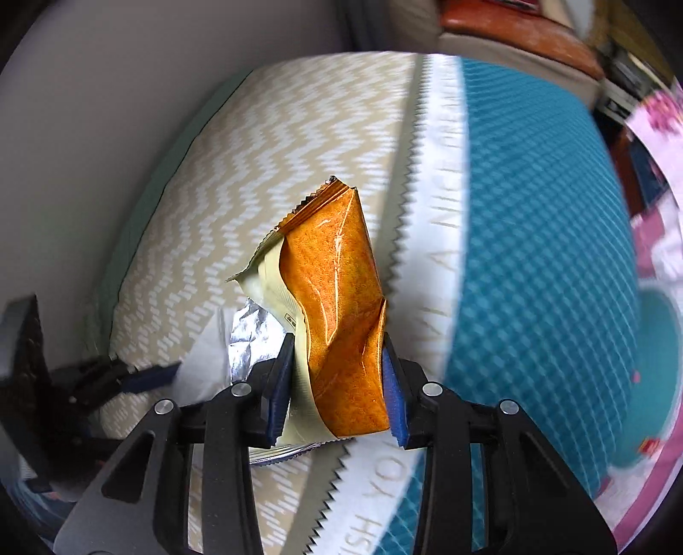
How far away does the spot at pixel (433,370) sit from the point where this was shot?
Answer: About 13.3cm.
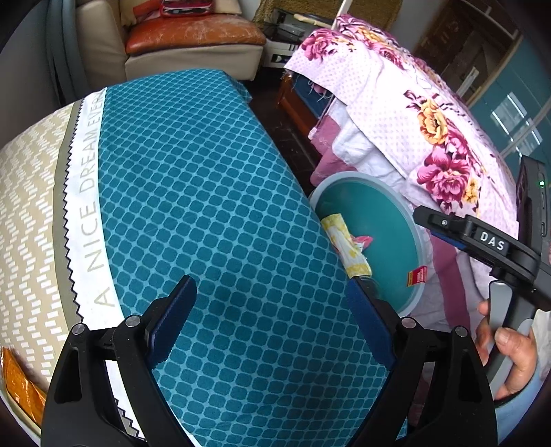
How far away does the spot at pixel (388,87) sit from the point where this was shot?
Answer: About 33.9cm.
